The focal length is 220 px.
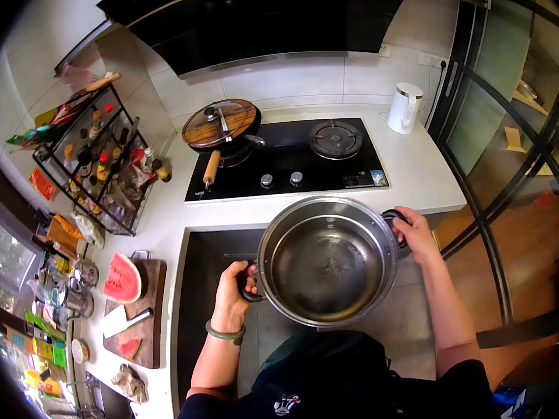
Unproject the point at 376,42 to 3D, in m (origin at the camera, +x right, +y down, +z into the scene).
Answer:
(0.398, -0.699, 0.630)

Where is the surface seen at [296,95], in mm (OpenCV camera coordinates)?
(81, -574, 972)

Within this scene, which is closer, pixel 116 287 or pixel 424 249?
pixel 424 249

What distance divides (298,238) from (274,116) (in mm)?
777

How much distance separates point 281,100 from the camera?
100.1cm

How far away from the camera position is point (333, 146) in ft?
2.665

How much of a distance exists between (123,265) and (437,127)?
165.2 centimetres

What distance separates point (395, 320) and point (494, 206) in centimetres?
89.3

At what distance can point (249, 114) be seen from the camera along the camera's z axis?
764 millimetres

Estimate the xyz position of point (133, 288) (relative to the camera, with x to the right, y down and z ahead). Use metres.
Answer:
(-0.471, 0.256, 0.542)

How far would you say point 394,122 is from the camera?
854 mm

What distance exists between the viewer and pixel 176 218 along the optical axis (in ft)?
2.527

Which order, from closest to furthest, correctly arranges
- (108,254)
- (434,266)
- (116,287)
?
(434,266) → (116,287) → (108,254)

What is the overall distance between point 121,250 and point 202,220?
40.8cm

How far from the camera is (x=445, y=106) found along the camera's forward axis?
81.5cm

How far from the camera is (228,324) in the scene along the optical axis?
12.82 inches

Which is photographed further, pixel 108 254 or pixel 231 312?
pixel 108 254

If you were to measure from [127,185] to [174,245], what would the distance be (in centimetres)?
37.3

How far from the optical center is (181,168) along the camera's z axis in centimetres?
93.1

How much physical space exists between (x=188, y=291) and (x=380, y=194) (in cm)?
101.2

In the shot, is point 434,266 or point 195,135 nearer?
point 434,266

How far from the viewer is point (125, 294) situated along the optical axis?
52.0cm

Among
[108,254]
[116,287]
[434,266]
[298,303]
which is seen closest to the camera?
[434,266]
